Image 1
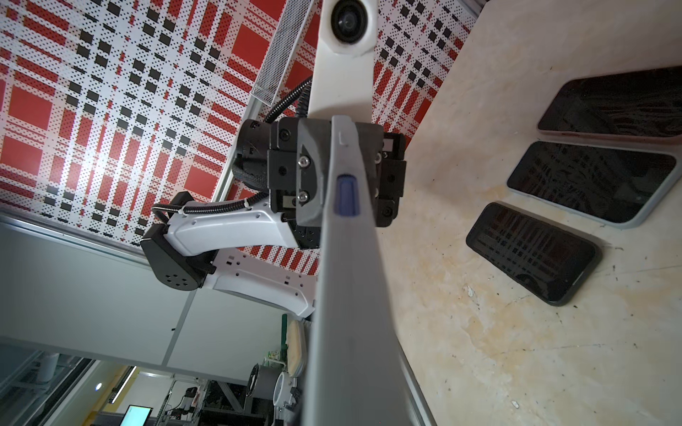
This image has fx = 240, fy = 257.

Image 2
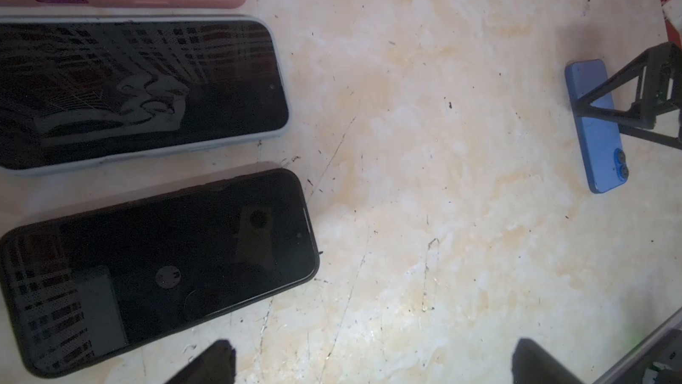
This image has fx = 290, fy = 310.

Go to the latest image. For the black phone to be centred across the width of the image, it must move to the right.
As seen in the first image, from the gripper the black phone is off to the right.
